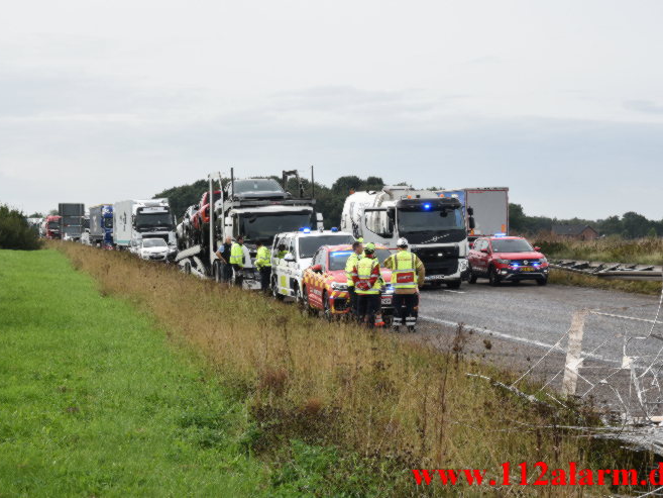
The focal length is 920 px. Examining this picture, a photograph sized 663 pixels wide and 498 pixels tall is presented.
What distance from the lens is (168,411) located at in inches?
365

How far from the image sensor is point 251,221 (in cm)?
2686

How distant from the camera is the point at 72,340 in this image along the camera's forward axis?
50.3 feet

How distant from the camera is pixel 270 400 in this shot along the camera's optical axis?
346 inches

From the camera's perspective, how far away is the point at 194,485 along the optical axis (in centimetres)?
665

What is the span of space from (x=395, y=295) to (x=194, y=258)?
18255 millimetres

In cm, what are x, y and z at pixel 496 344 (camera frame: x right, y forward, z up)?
(271, 1499, -157)

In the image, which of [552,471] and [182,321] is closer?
[552,471]

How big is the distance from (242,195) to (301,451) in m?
20.7

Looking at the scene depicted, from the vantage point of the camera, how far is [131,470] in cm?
707

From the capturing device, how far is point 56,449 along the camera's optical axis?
307 inches

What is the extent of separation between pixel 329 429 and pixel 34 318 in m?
12.8

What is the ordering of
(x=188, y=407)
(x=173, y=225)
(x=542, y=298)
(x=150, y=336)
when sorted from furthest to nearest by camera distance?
(x=173, y=225) → (x=542, y=298) → (x=150, y=336) → (x=188, y=407)

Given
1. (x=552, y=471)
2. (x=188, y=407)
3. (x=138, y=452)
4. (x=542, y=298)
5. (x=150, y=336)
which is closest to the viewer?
(x=552, y=471)

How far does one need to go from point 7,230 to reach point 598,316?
65398 mm

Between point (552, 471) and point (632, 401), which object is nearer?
point (552, 471)

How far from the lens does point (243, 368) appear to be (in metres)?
10.8

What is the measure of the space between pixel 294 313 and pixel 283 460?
34.0ft

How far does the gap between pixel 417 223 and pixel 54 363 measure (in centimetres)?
1741

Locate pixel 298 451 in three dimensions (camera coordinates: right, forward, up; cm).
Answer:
(-26, 728, -160)

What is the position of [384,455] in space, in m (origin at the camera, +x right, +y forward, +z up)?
(0.39, 6.67, -1.50)

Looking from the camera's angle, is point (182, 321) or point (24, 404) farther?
point (182, 321)

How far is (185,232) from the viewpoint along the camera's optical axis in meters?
36.0
